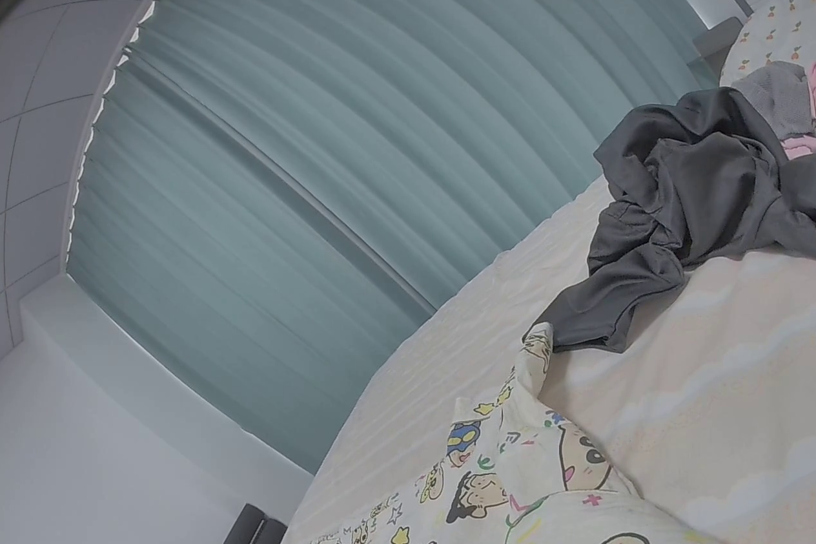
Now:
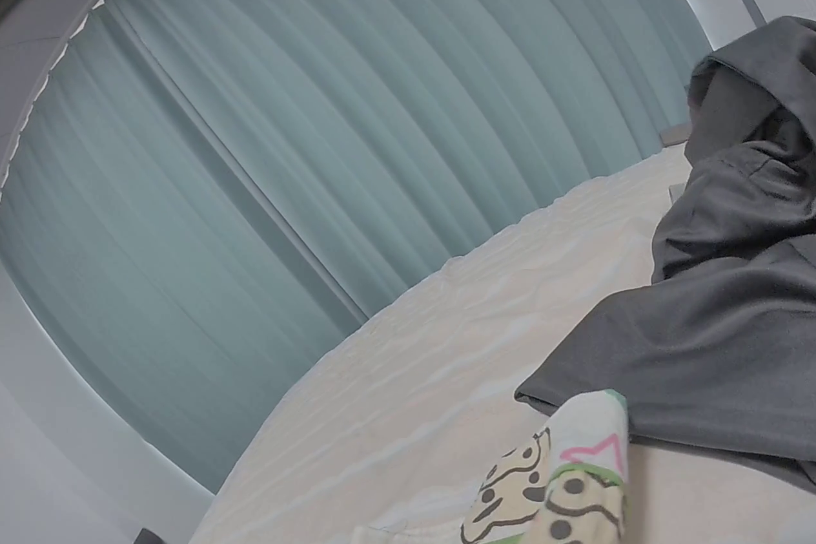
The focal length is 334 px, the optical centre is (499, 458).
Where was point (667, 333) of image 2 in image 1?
[578, 304]
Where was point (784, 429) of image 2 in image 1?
[593, 330]
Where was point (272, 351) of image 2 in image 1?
[356, 345]
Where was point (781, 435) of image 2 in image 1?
[592, 332]
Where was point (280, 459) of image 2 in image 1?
[389, 414]
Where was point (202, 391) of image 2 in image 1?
[296, 385]
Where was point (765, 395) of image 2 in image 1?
[593, 321]
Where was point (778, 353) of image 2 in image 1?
[606, 304]
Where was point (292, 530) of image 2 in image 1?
[413, 437]
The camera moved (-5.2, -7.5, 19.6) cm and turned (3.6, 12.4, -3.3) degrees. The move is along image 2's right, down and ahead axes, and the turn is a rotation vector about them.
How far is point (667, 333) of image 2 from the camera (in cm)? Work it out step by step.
Match in image 1: (578, 304)
Lens distortion: too large to triangulate
Depth by eye ~ 12.3 cm
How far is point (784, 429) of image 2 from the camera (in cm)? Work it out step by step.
Match in image 1: (593, 330)
Lens distortion: too large to triangulate
Depth by eye ~ 7.2 cm
